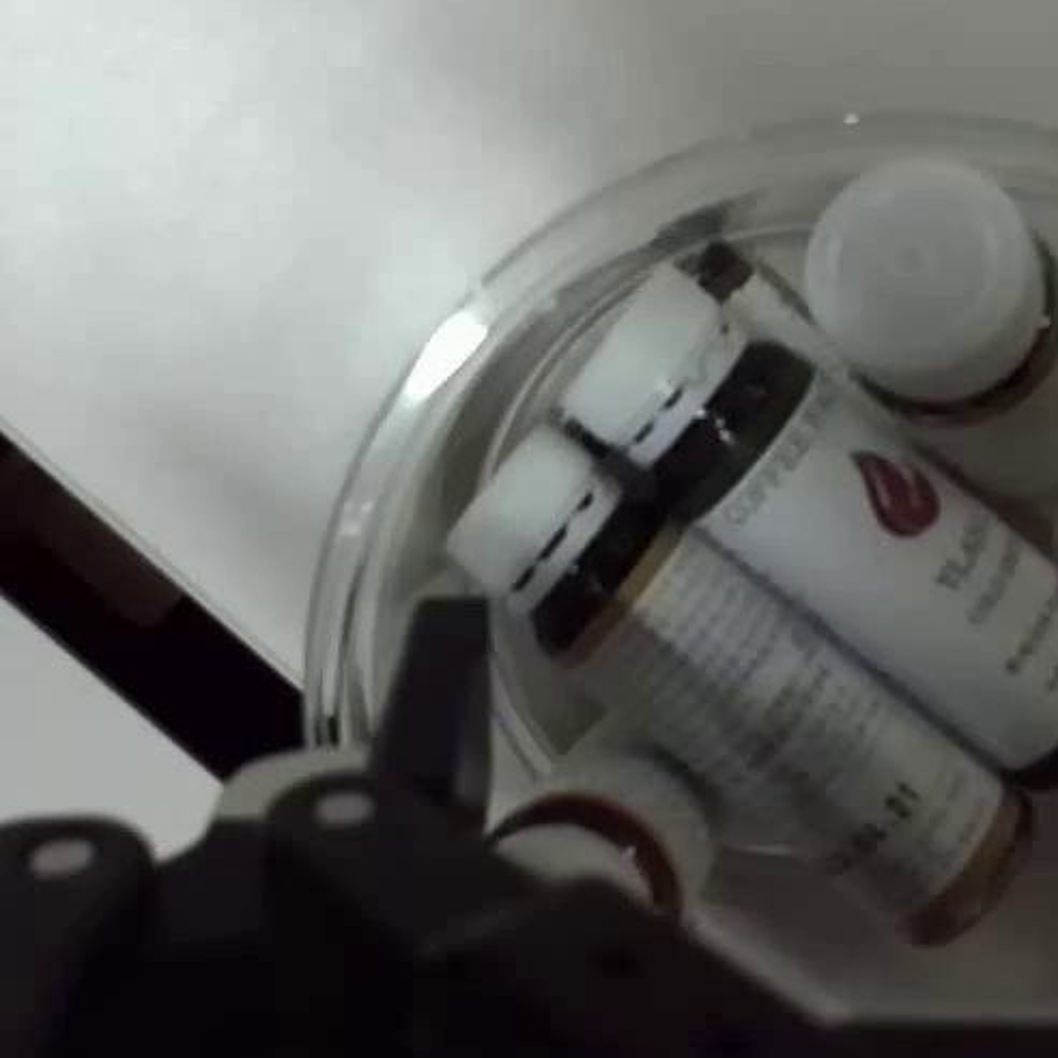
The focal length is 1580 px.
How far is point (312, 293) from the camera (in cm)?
23.0
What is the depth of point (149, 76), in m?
0.225
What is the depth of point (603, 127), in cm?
22.5
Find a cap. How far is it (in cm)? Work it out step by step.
Position in the image: (930, 282)
Endpoints: (848, 360), (1011, 198)
Span in the image = sqrt((1011 - 848)^2 + (360 - 198)^2) = 230 px
Real span ≈ 2.2 cm
Depth = focal length * real span / span in the image = 1580 * 2.2 / 230 = 15.1 cm
